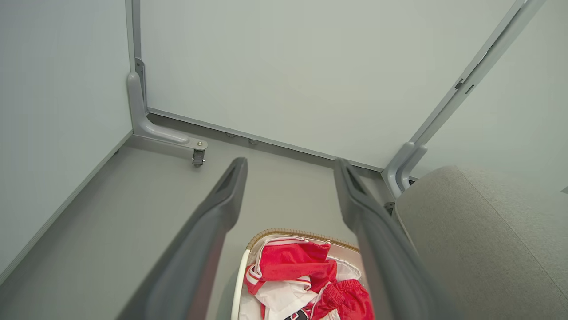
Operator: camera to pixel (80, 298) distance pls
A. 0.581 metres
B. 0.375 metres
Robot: B
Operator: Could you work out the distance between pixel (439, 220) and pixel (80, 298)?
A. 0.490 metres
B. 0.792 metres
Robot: B
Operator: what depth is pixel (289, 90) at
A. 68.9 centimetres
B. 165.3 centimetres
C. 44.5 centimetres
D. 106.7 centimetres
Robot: A
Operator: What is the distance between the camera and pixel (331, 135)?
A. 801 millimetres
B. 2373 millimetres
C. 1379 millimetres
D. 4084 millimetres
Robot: A
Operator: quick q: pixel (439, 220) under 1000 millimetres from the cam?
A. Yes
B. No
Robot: A
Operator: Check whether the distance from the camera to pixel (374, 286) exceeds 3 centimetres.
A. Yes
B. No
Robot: A
